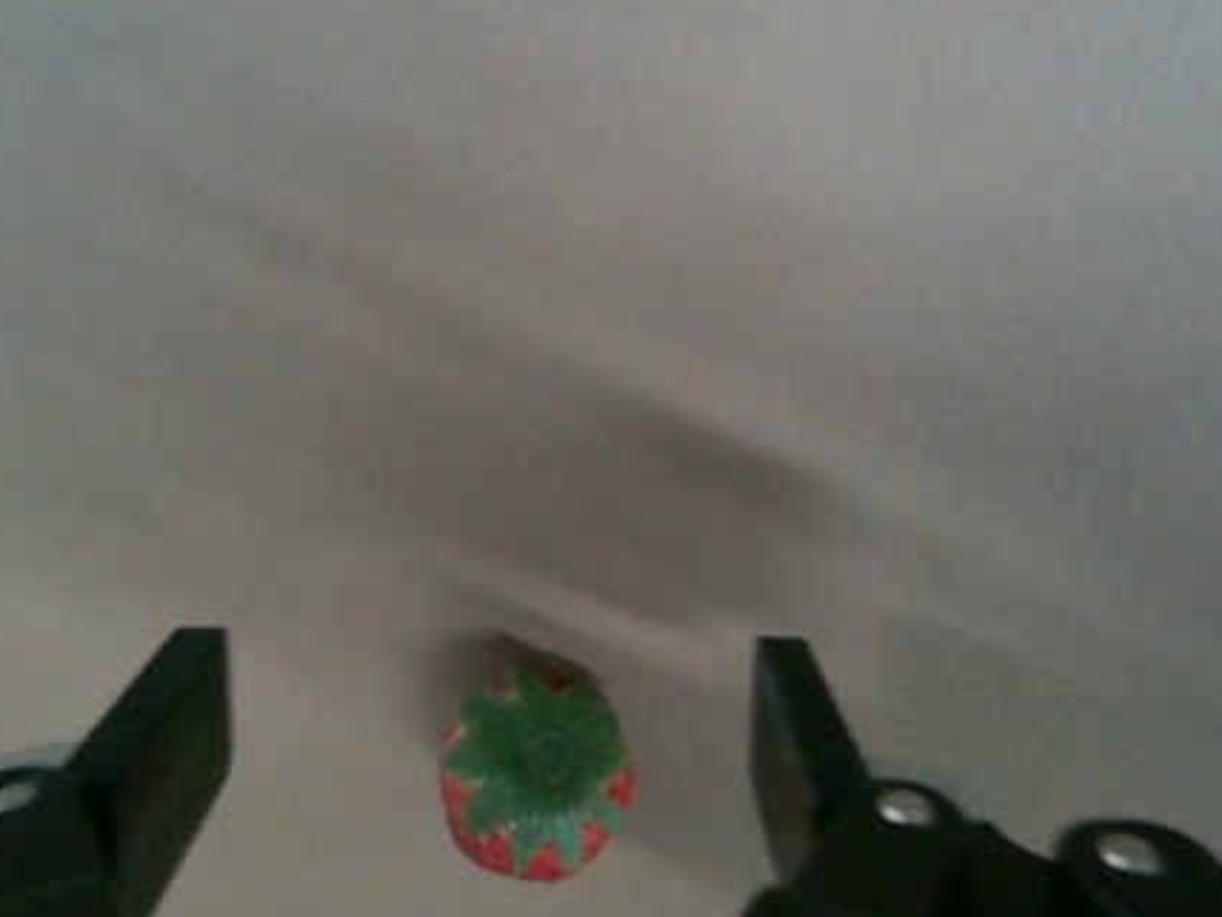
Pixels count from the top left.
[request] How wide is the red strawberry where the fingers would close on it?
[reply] Maybe 31 millimetres.
